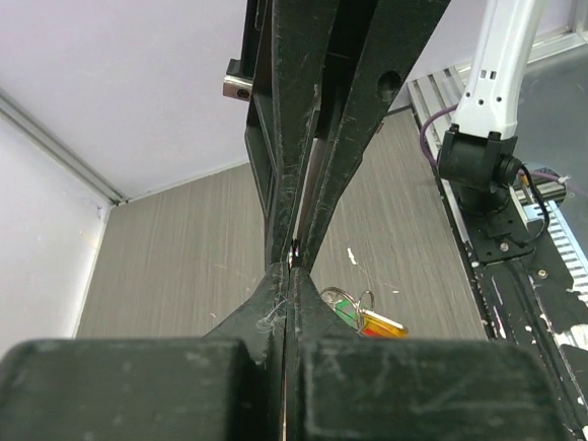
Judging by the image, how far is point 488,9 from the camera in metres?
0.423

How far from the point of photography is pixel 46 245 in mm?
765

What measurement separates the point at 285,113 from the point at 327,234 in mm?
520

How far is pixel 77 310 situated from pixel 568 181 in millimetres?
869

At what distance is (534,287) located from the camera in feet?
1.583

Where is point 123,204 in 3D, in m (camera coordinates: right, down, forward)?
(-0.401, -0.038, 0.926)

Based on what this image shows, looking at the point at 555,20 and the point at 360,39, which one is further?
the point at 555,20

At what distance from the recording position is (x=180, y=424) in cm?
3.0

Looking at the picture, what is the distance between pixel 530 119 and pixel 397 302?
0.360 metres

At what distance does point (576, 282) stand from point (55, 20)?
842mm

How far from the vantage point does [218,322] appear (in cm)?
63.8

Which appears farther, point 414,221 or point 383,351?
point 414,221

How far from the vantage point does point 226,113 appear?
794 mm

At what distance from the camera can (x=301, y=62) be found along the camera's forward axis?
12.9 centimetres

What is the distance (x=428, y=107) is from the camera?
711 mm

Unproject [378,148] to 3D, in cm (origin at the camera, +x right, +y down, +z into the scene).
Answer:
(15.0, -12.8, 70.9)

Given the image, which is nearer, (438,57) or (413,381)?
(413,381)
